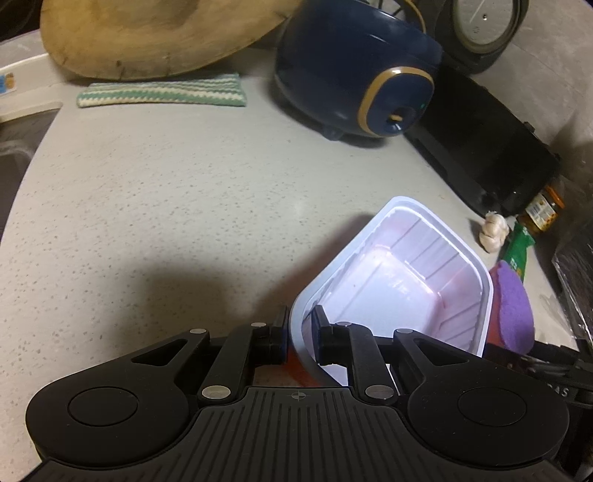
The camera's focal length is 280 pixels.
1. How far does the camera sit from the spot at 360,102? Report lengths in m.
about 0.29m
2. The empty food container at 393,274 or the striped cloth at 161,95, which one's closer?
the empty food container
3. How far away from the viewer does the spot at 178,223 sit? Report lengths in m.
about 0.21m
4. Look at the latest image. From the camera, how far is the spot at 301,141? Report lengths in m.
about 0.34m
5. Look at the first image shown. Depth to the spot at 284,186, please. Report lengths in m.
about 0.28m
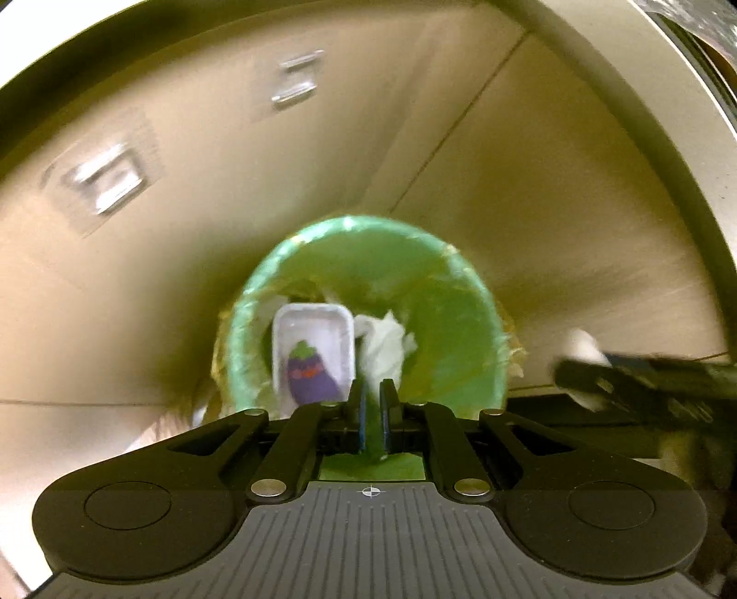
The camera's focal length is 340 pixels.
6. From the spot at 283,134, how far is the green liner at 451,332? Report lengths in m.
about 0.33m
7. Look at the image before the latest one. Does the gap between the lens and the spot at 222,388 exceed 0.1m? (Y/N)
N
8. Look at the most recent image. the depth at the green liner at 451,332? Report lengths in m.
about 0.45m
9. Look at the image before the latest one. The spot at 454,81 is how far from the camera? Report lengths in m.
about 0.35m
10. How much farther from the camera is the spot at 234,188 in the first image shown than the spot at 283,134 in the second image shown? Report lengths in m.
0.04m
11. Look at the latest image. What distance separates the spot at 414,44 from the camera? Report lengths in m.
about 0.20m
